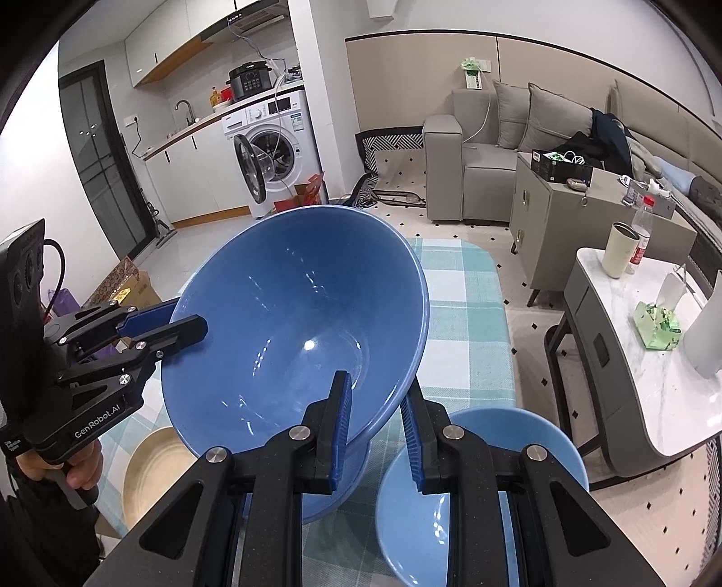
### depth of point (261, 273)
Answer in millimeters. Tell me briefly.
The estimated depth of point (261, 273) from the camera is 191 mm.

### Give an estimate of the distance between point (261, 273) and point (429, 373). Answer in millimeters. Tell me briefly.
Point (261, 273) and point (429, 373) are 232 mm apart.

### How far does point (523, 117) lie from the point of view of this shot in millimeters? Tell me briefly.
Point (523, 117) appears at a camera distance of 1135 mm.

### Estimate the real-world distance between point (523, 117) and point (206, 149). Answer in millimeters. Tell me briefly.
The distance separating point (523, 117) and point (206, 149) is roughly 2157 mm.

### Is it point (566, 168) or point (493, 297) that's farther from the camera? Tell me briefly.
Of point (566, 168) and point (493, 297), the one with the larger depth is point (566, 168).

